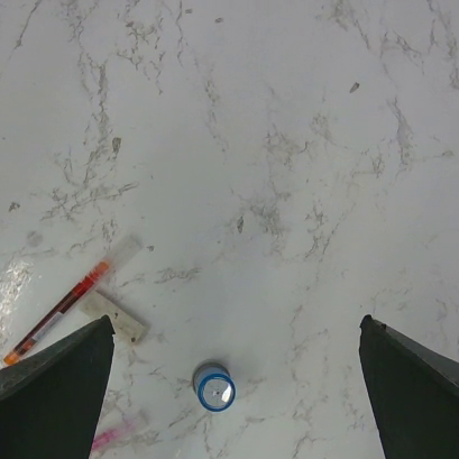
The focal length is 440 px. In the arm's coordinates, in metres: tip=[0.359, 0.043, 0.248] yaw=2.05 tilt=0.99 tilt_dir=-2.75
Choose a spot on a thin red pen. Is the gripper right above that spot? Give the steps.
Thin red pen: pixel (128, 247)
Spot straight below the gripper: (198, 327)
Error right in the picture ≈ -0.060 m
Error up in the picture ≈ 0.068 m
Picture right, in the arm's axes = (cos(yaw), sin(yaw)) = (cos(2.05), sin(2.05)) = (-0.461, 0.887)
Picture up, in the arm's axes = (-sin(yaw), cos(yaw)) = (-0.887, -0.461)
Move = error right * picture right + error up * picture up = -0.060 * (-0.461, 0.887) + 0.068 * (-0.887, -0.461) = (-0.033, -0.085) m
Goal = tip + move = (0.359, 0.043) + (-0.033, -0.085) = (0.326, -0.042) m
Distance to move = sqrt((-0.033)^2 + (-0.085)^2) = 0.091 m
Lined up (within 0.02 m)? 0.091 >= 0.02, so no
